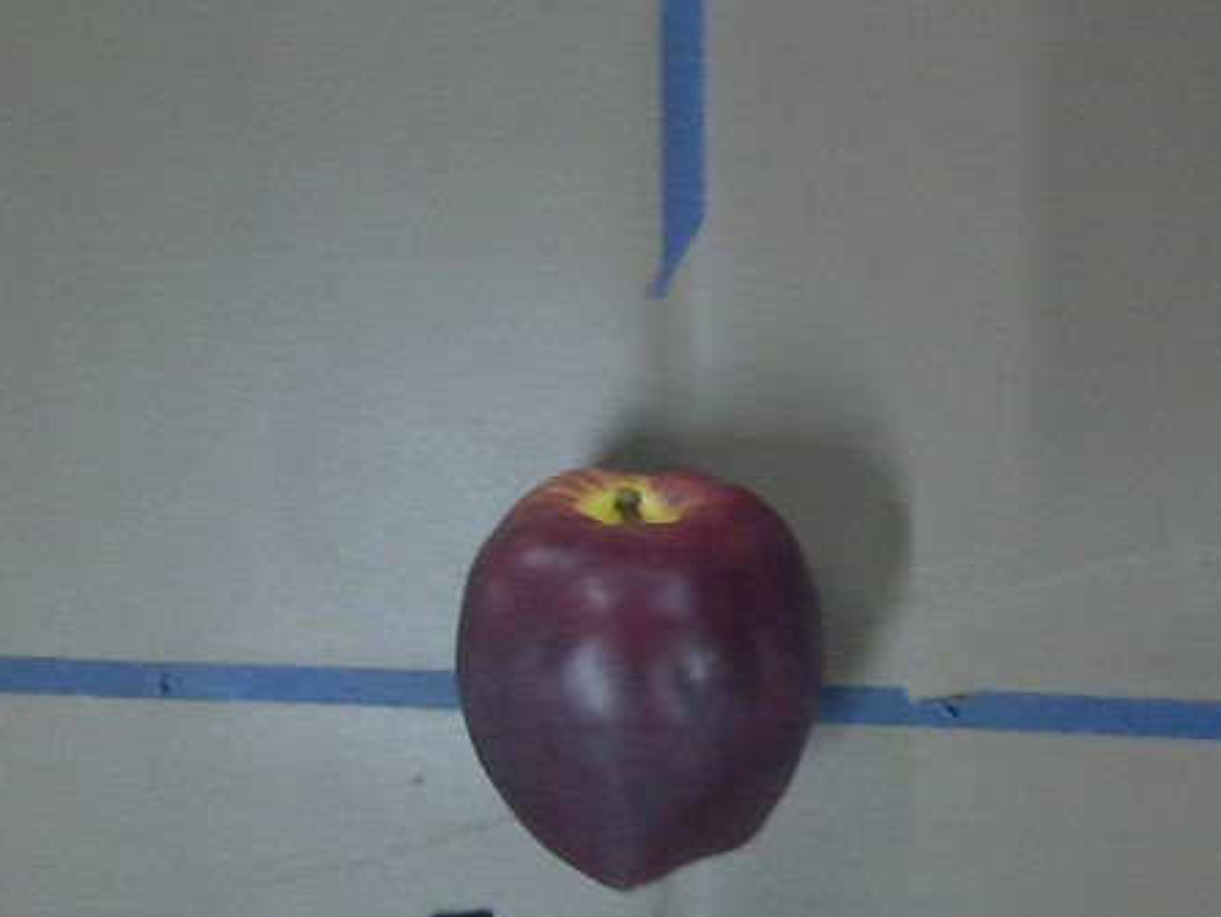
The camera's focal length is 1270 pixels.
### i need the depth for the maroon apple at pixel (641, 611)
Along the camera's viewing axis, the maroon apple at pixel (641, 611) is 25.1cm out.

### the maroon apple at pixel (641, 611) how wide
The true width of the maroon apple at pixel (641, 611) is 7.5cm.

